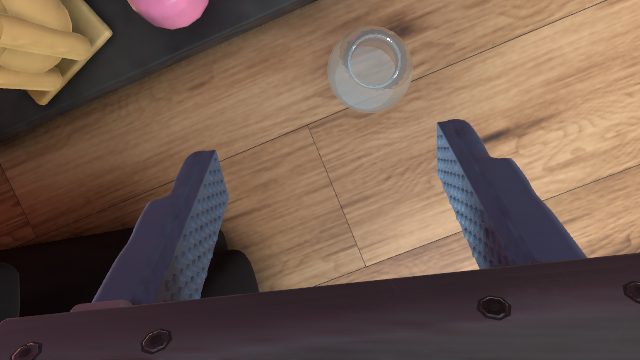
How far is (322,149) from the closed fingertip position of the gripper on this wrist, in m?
0.412

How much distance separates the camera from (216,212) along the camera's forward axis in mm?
152

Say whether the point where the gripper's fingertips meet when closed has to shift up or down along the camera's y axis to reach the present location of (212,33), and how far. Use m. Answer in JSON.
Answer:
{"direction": "up", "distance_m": 0.155}

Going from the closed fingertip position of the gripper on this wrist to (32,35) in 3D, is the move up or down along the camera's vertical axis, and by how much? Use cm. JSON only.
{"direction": "up", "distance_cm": 12.1}

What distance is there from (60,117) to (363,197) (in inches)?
15.23

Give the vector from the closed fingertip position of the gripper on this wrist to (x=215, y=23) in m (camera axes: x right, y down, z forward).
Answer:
(-0.117, -0.165, 0.358)

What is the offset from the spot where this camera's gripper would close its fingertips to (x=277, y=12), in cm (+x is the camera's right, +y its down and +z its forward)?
(-5.0, -17.8, 36.2)

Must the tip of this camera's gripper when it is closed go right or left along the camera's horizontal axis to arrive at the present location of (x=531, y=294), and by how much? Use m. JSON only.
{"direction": "right", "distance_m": 0.028}

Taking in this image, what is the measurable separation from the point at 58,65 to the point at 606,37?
0.613 m

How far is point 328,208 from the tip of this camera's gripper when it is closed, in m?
0.423

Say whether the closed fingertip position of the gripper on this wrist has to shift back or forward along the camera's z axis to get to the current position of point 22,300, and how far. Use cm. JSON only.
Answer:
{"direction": "forward", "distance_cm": 19.6}

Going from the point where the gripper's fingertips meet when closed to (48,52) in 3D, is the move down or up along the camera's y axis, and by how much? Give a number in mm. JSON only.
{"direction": "up", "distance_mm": 116}

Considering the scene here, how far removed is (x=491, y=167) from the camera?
125 mm

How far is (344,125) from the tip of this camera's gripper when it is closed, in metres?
0.410

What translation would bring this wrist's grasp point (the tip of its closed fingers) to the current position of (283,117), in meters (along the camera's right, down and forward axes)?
(-0.047, -0.069, 0.408)

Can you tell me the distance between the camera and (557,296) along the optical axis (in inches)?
2.72

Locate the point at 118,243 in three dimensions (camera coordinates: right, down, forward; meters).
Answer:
(-0.217, 0.068, 0.513)

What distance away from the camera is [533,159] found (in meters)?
0.561

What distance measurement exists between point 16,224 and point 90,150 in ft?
0.469

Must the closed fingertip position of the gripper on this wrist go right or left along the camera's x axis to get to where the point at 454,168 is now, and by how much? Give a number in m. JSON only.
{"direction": "right", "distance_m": 0.035}
